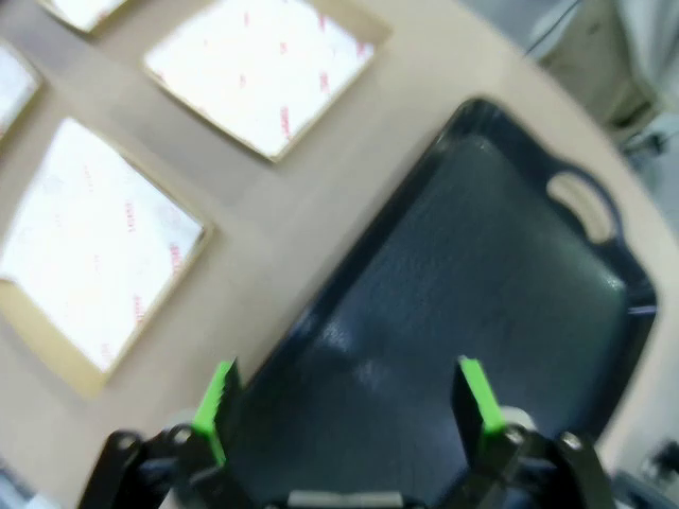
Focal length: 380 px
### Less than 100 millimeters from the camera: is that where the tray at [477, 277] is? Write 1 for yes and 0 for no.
0

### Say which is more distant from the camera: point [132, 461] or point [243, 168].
Point [243, 168]

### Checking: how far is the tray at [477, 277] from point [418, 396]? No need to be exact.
98 millimeters

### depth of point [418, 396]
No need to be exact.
264 millimeters

